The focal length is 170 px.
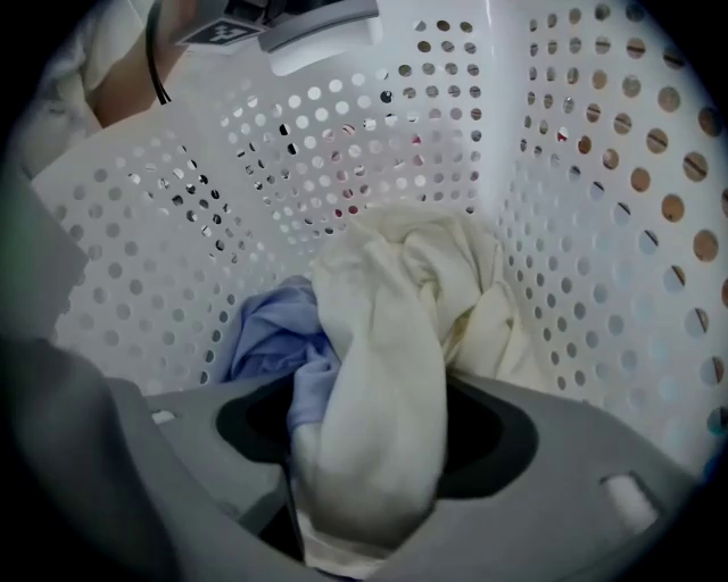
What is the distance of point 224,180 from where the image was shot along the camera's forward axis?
0.348 feet

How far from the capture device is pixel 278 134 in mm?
97

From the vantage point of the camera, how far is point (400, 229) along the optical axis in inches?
4.44

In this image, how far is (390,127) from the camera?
9.6cm

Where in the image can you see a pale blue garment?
(267, 330)

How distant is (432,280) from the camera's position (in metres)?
0.103

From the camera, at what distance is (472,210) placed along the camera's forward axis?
0.138 meters

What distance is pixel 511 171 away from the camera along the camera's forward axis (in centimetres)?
9.3

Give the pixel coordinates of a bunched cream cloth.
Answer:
[387, 341]

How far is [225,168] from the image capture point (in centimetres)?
10.4
